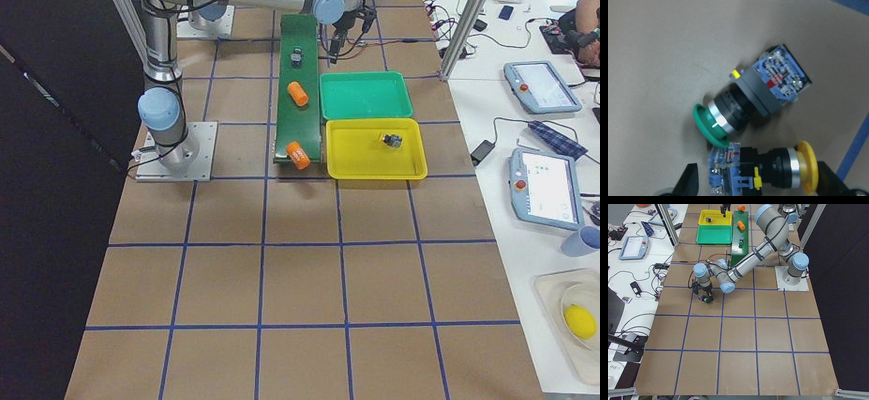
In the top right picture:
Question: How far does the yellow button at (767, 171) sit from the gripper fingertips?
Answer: approximately 3.0 centimetres

